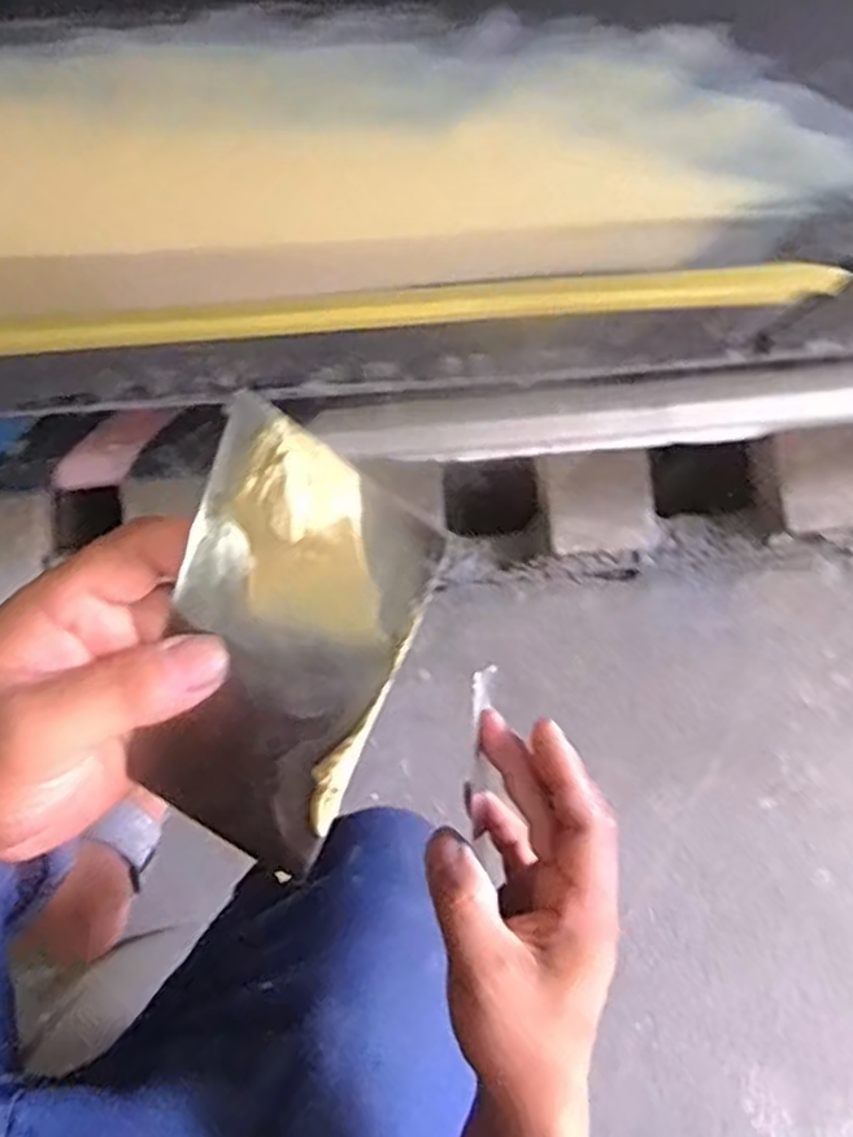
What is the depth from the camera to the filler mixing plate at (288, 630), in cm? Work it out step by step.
Edges: (347, 459), (199, 825)
True span across the line of sight ≈ 11.6 cm
Span in pixels = √((347 − 199)² + (825 − 459)²) = 395 px
Focal length ≈ 830 px
Depth = focal length × true span / span in pixels = 830 × 11.6 / 395 = 24.4 cm
